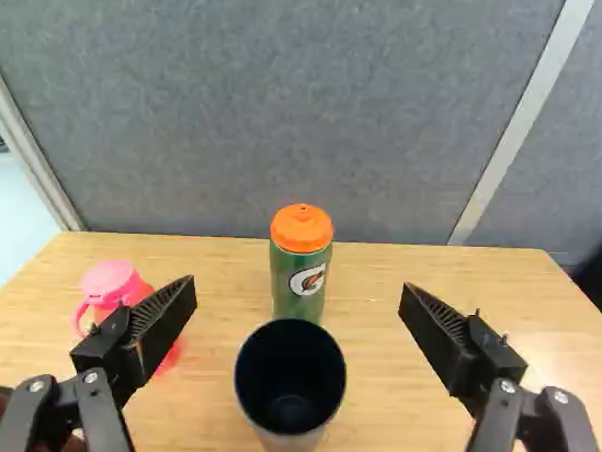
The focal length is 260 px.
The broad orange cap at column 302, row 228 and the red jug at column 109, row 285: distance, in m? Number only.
0.200
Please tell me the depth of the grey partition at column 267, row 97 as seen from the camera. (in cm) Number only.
40.9
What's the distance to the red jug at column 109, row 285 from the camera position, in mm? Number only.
251
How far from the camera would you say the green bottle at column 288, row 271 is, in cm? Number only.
29.3
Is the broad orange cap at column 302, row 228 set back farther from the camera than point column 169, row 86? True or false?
false
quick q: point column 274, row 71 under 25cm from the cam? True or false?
false
